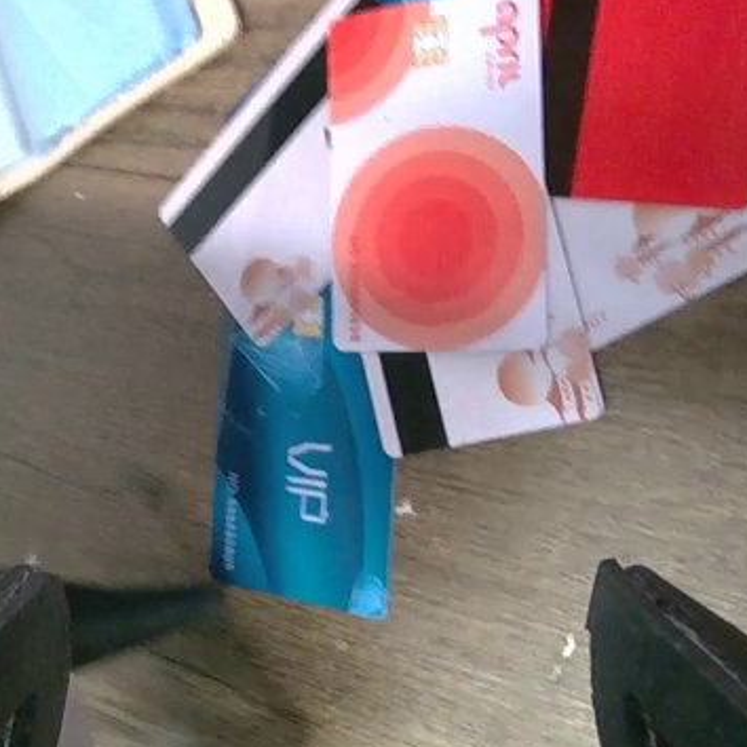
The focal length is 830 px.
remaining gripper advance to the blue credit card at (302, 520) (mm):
102
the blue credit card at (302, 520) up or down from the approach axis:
down
